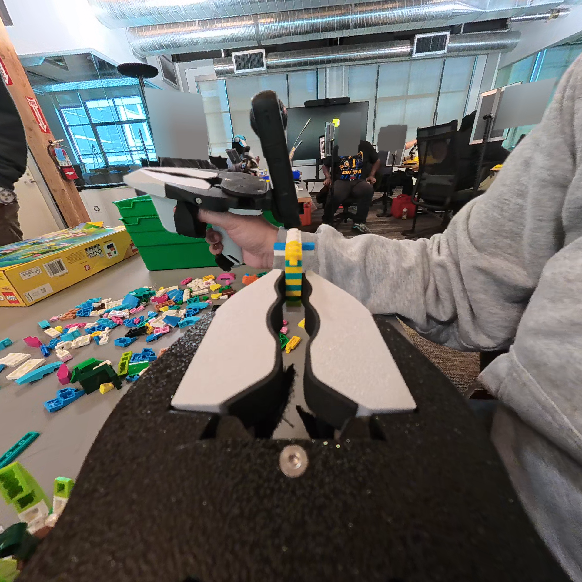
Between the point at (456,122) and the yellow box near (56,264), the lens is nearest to the yellow box near (56,264).
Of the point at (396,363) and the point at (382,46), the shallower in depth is the point at (396,363).
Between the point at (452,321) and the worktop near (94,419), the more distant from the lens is the point at (452,321).
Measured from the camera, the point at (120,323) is 12.1 inches away.
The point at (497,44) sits 179.4 inches from the camera.
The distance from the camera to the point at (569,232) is 7.4 inches.
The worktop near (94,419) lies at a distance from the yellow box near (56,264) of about 13.9 inches.
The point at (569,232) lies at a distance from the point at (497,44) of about 286.8 inches.
